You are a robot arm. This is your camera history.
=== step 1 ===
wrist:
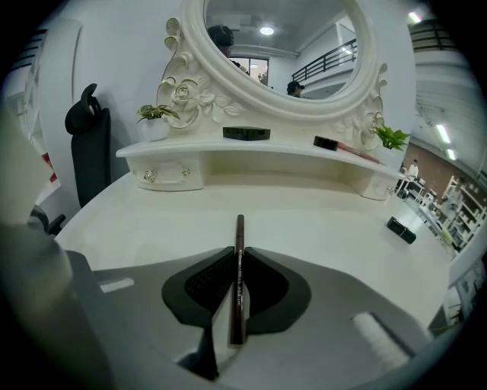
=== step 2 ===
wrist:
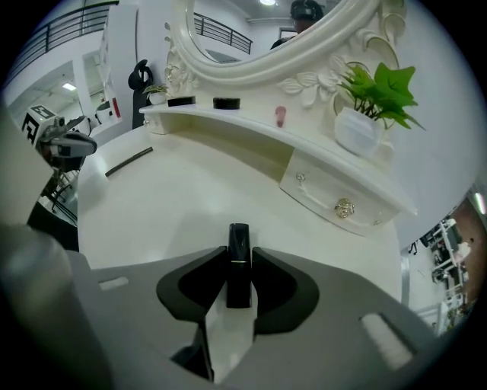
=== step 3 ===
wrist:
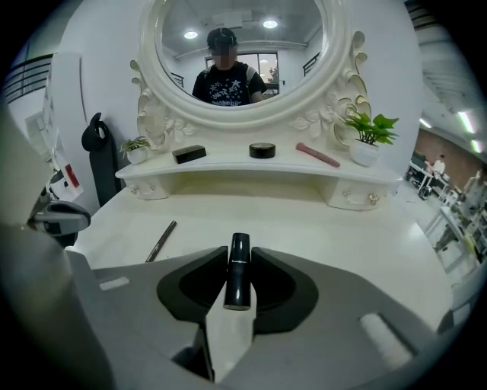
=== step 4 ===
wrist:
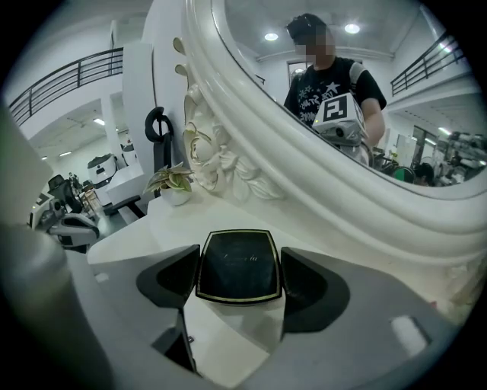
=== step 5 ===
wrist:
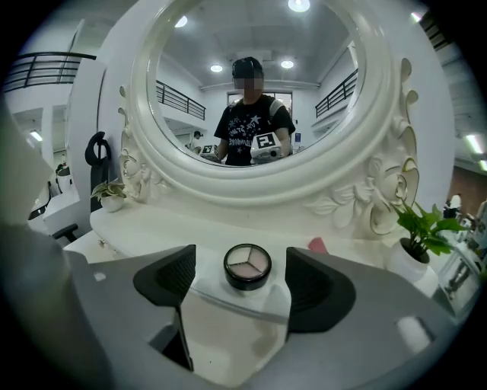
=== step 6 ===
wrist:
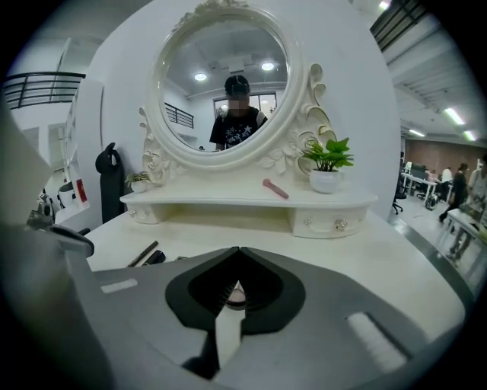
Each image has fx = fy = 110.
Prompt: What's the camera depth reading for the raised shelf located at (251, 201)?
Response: 21.1 cm.

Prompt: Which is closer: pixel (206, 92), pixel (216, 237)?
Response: Pixel (216, 237).

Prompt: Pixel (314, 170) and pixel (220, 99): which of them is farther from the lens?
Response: Pixel (220, 99).

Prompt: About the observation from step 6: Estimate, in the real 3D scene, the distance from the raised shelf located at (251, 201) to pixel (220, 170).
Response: 16.3 cm.

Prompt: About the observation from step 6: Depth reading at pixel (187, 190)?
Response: 31.7 cm.

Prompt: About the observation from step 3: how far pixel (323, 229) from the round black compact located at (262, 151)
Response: 17.2 cm.

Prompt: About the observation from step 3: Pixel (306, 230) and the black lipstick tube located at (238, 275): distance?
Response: 14.0 cm.

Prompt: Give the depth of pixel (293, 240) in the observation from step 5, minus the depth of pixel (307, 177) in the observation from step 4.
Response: 7.4 cm.

